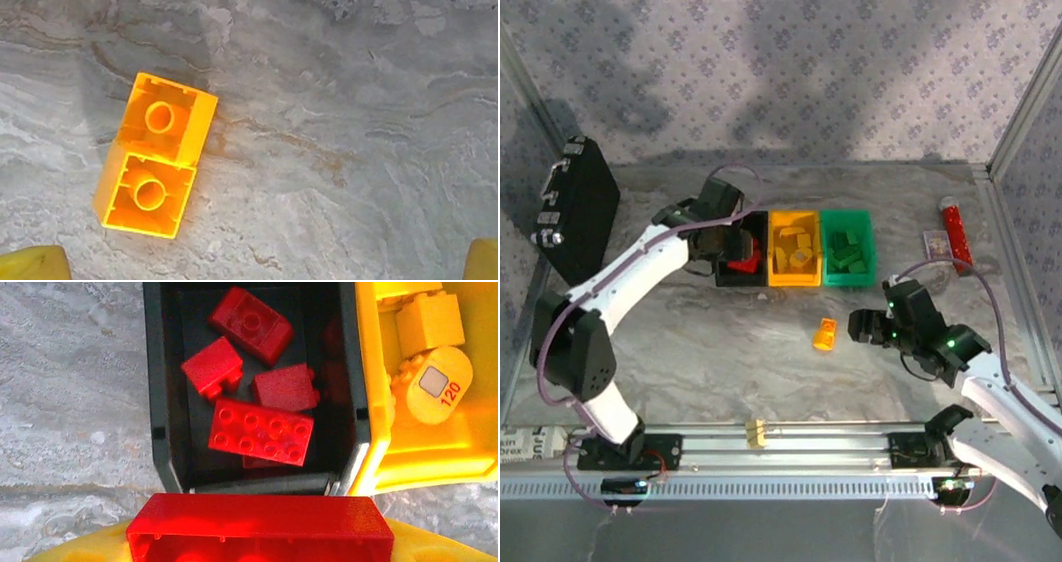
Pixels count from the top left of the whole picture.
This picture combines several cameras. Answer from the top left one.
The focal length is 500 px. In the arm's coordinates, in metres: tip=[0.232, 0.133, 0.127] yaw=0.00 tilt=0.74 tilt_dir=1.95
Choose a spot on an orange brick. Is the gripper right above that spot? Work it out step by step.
Orange brick: at (154, 155)
Spot straight below the gripper: (359, 230)
Gap right in the image: about -0.077 m
Gap up in the image: about 0.030 m
Image right, in the arm's axes = (cos(yaw), sin(yaw)) = (cos(0.00), sin(0.00)) = (1.000, 0.000)
Image up, in the arm's axes = (-sin(yaw), cos(yaw)) = (0.000, 1.000)
Move = gap right * image right + gap up * image up = -0.077 * (1.000, 0.000) + 0.030 * (0.000, 1.000) = (-0.077, 0.030) m
Target = tip + move = (0.232, 0.133) + (-0.077, 0.030) = (0.155, 0.163) m
Length of the move = sqrt((-0.077)^2 + 0.030^2) = 0.083 m
Lined up (within 0.02 m)? 0.083 >= 0.02, so no
